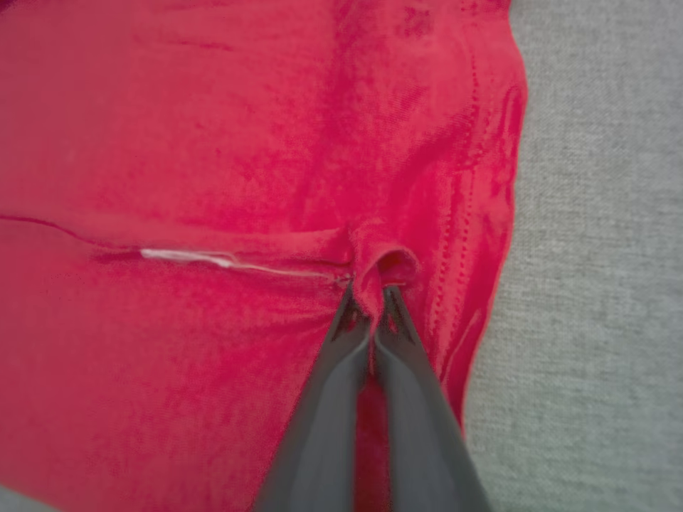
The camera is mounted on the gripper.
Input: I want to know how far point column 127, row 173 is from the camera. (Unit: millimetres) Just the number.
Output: 122
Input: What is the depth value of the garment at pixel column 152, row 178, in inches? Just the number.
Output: 4.7
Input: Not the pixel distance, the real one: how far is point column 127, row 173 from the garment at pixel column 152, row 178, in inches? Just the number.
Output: 0.4
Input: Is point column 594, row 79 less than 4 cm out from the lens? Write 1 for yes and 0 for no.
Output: 0
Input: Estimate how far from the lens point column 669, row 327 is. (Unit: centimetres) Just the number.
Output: 8.3
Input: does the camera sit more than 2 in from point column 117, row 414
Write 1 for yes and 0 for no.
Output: 1
